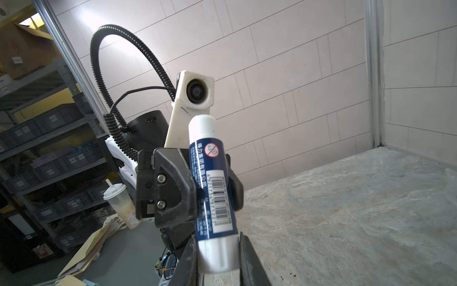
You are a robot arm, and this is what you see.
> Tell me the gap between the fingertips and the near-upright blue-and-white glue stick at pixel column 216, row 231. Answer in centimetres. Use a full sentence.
From the end effector fingertips to the near-upright blue-and-white glue stick at pixel column 216, row 231 it is 1.5 cm.
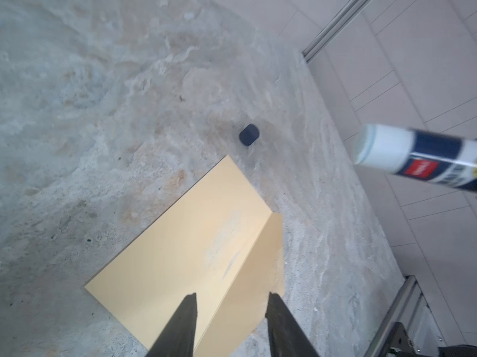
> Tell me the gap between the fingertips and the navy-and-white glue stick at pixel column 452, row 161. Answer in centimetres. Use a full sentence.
From the end effector fingertips to the navy-and-white glue stick at pixel column 452, row 161 it is 12.9 cm.
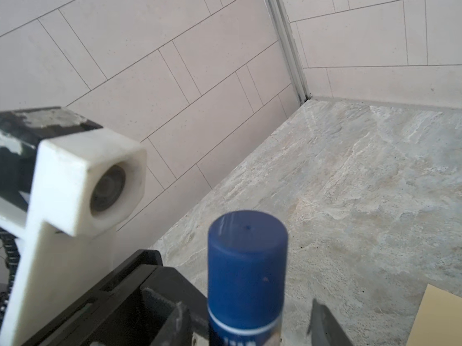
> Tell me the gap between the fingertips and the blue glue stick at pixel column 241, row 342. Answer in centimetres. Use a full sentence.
From the end effector fingertips to the blue glue stick at pixel column 241, row 342 it is 1.2 cm.
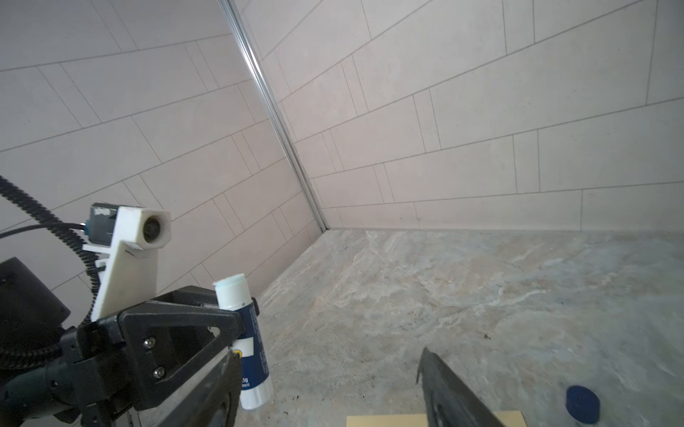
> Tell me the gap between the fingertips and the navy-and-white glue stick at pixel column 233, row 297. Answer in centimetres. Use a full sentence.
From the end effector fingertips to the navy-and-white glue stick at pixel column 233, row 297 it is 11.0 cm.
